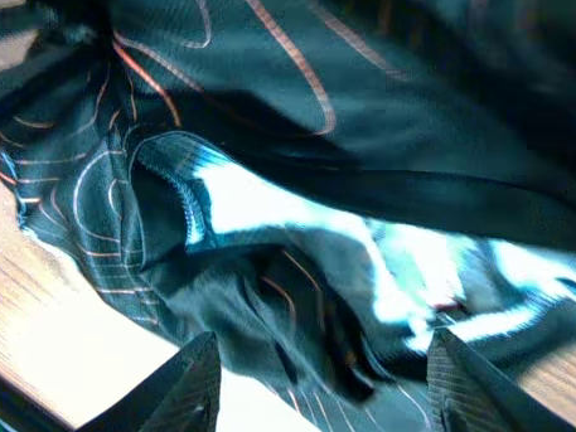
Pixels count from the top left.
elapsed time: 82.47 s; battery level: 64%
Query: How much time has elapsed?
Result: The elapsed time is 82.47 s.
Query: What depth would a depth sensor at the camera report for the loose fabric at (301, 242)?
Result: 164 mm
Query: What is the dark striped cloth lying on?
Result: The dark striped cloth is lying on a light wood-look surface.
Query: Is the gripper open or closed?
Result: The gripper is open, with its two fingers apart.
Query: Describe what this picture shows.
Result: A close-up view shows a crumpled dark cloth with thin orange and pale lines and a bright whitish-blue area, lying on a light wood-look surface with two black gripper fingers at the bottom edge.
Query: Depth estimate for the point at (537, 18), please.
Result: 115 mm
